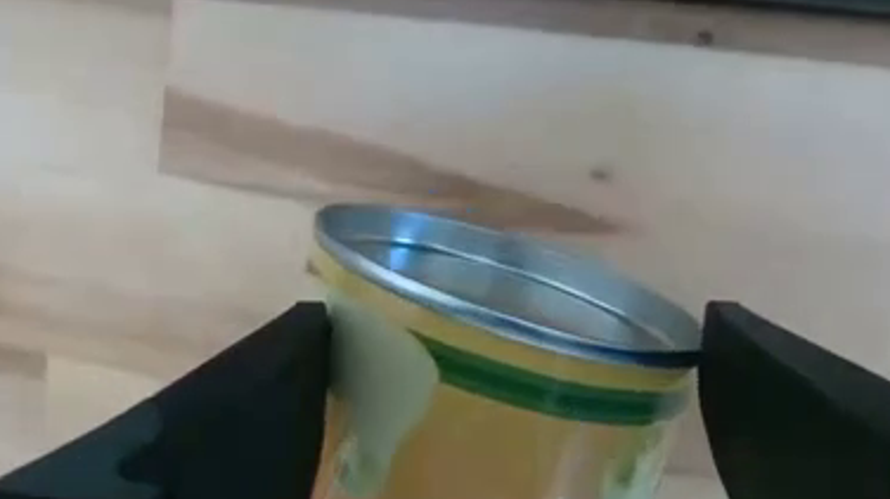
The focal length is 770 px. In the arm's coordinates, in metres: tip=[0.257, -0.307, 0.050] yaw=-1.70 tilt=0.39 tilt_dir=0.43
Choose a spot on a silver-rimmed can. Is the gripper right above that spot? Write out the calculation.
Silver-rimmed can: pixel (486, 429)
Going straight down, the gripper lands at: (514, 339)
Error right in the image ≈ -0.002 m
Error up in the image ≈ -0.009 m
Image right, in the arm's axes = (cos(yaw), sin(yaw)) = (cos(-1.70), sin(-1.70)) = (-0.129, -0.992)
Image up, in the arm's axes = (-sin(yaw), cos(yaw)) = (0.992, -0.129)
Move = error right * image right + error up * image up = -0.002 * (-0.129, -0.992) + (-0.009) * (0.992, -0.129) = (-0.009, 0.003) m
Goal = tip + move = (0.257, -0.307) + (-0.009, 0.003) = (0.248, -0.304) m
Distance to move = sqrt((-0.009)^2 + 0.003^2) = 0.009 m
Lined up (within 0.02 m)? 0.009 < 0.02, so yes
